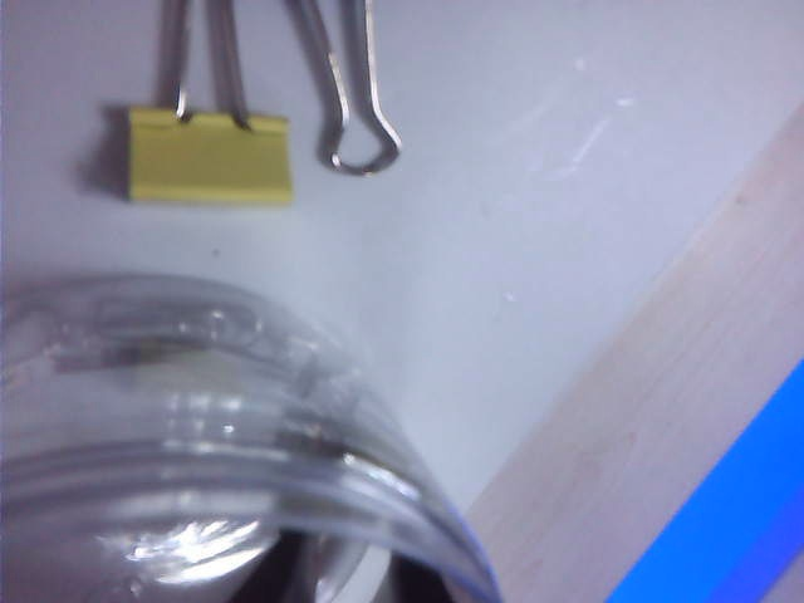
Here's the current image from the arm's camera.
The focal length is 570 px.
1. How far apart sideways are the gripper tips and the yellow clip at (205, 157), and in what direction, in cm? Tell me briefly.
From here, 2.6 centimeters to the left.
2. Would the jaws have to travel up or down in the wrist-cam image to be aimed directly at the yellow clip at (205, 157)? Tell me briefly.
Shift up.
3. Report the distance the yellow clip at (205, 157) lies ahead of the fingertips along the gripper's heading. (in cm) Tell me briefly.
Approx. 3.1 centimeters.
